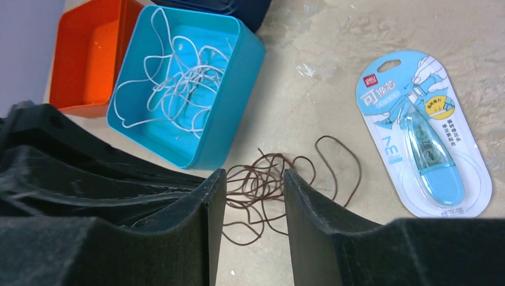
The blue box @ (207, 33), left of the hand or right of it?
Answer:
left
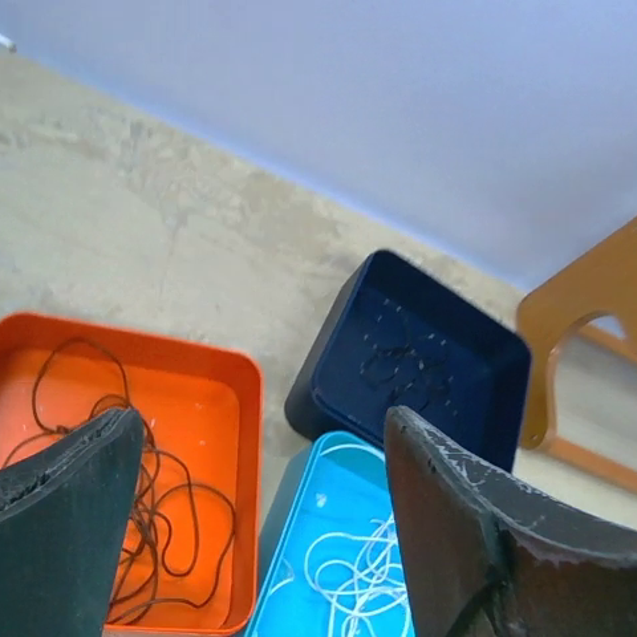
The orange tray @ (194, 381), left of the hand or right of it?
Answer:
left
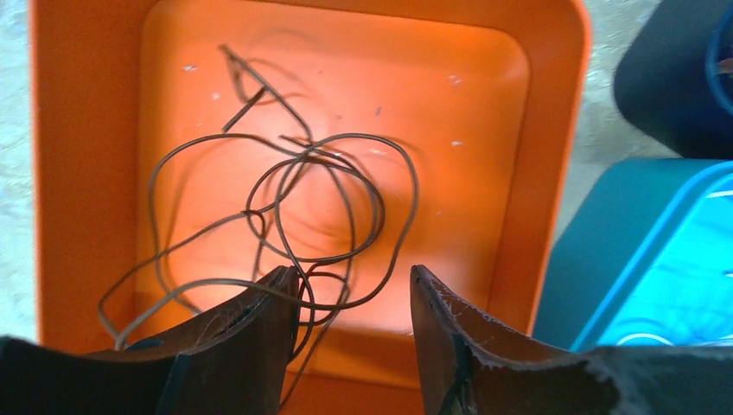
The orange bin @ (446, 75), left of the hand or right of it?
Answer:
right
